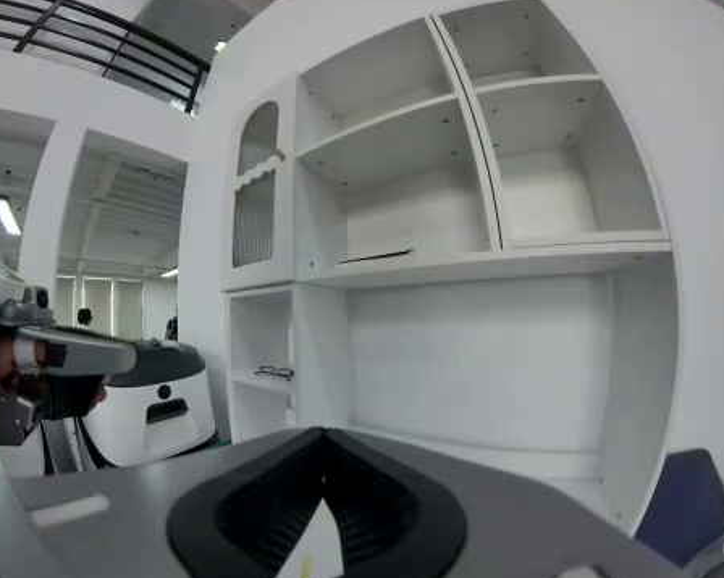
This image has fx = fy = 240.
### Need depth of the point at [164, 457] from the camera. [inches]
around 22.5in

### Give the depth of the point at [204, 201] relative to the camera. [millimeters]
around 1239mm

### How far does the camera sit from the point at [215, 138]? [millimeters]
around 1261mm

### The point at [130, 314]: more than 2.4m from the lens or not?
yes

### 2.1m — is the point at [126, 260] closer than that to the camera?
no

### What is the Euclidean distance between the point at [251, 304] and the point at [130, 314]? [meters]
around 6.492m

